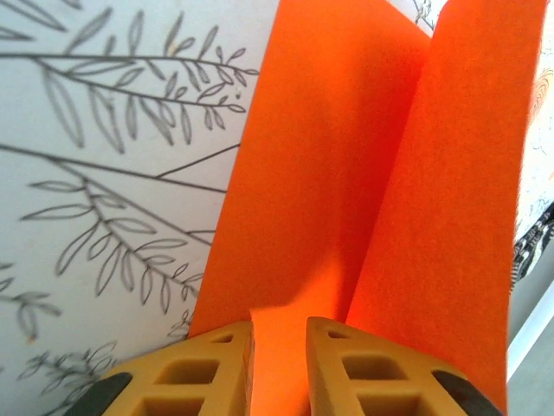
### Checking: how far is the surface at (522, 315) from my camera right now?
That's 58.3 centimeters.

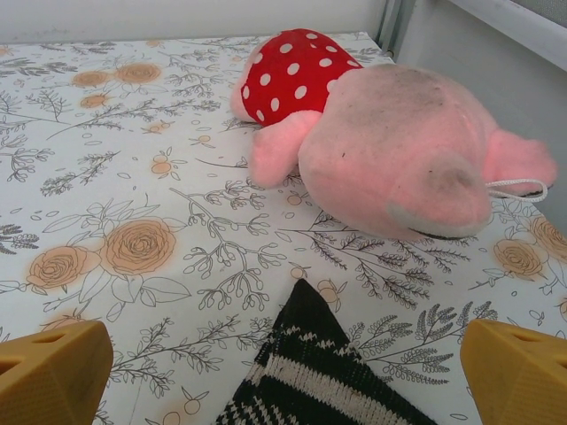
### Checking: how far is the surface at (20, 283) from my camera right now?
That's 17.5 centimeters.

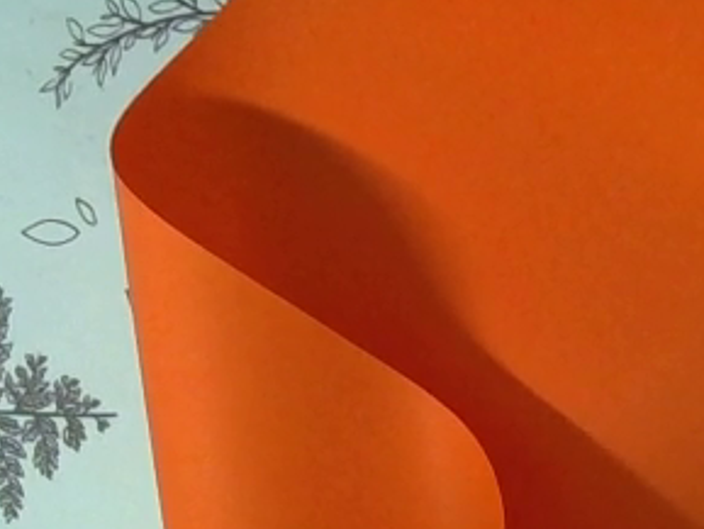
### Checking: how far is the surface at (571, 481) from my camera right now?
That's 9.2 centimeters.

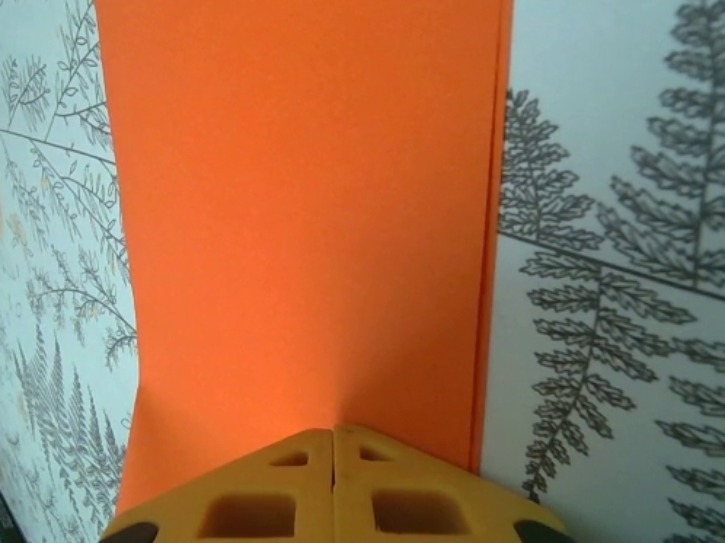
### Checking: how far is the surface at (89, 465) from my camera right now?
That's 21.9 centimeters.

